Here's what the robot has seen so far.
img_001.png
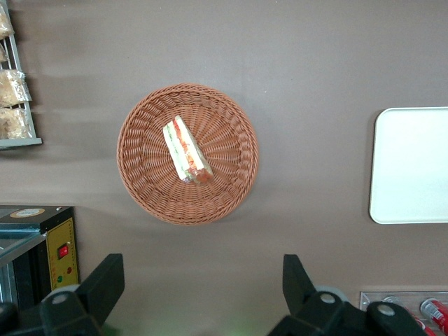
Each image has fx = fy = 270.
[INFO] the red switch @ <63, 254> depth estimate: 58.3 cm.
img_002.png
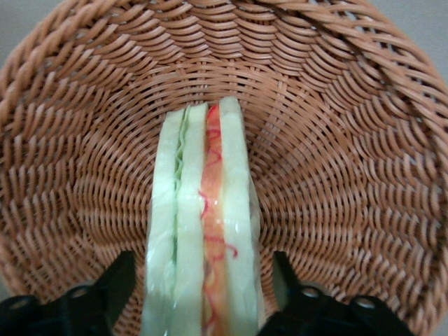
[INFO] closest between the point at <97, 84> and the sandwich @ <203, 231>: The sandwich @ <203, 231>.
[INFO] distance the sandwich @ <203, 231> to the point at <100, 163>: 11.7 cm.
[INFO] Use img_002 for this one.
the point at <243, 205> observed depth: 12.7 cm.
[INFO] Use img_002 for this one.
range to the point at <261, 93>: 17.3 cm.
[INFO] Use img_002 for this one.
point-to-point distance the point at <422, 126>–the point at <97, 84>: 18.7 cm.
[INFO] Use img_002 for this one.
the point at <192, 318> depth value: 11.2 cm.
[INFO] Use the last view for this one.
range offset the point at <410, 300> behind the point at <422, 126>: 3.0 cm.
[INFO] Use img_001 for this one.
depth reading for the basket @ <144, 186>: 60.1 cm.
